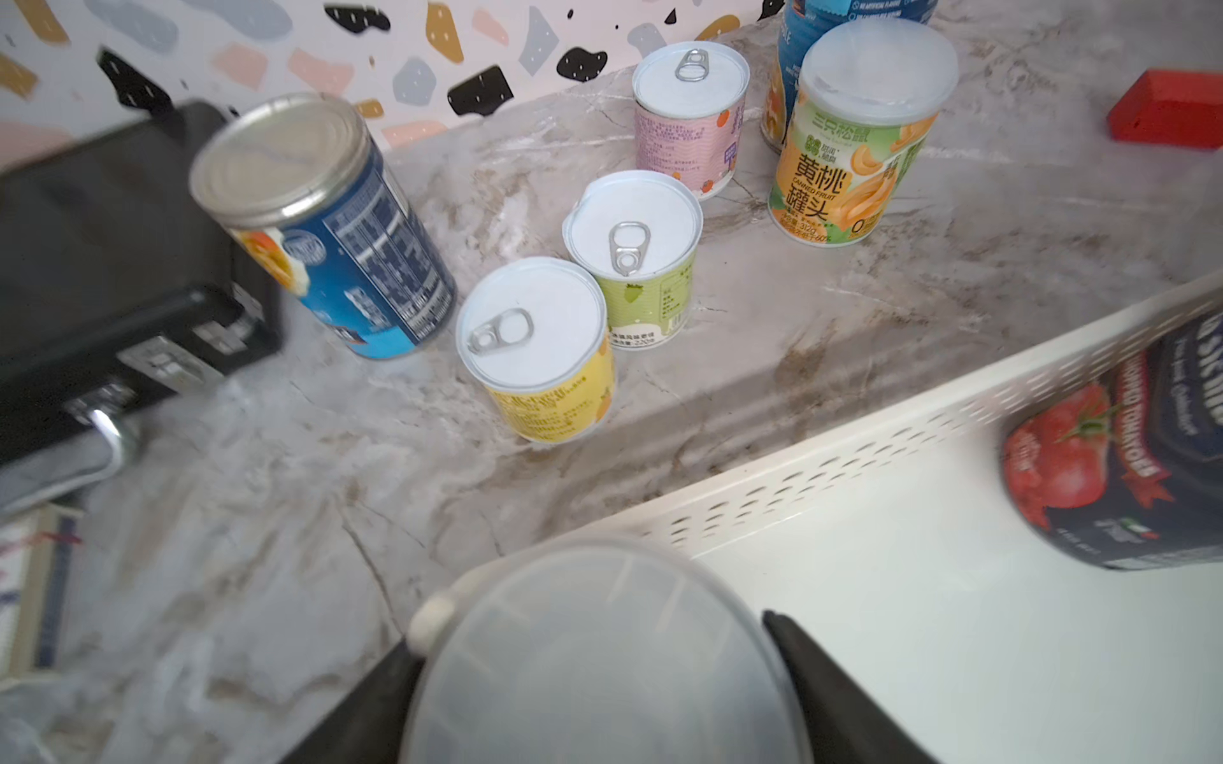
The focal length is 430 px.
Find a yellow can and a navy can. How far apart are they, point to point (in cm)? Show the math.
Yellow can: pixel (532, 316), depth ≈ 21.0 cm
Navy can: pixel (290, 176), depth ≈ 19.7 cm
Offset across the image ≈ 12.4 cm
Depth offset = 21.0 - 19.7 = 1.3 cm
Total distance = √(offset across the image² + depth offset²) = √(12.4² + 1.3²) = 12.5 cm
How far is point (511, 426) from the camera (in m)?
0.249
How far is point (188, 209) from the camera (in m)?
0.272
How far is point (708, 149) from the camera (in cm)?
28.1
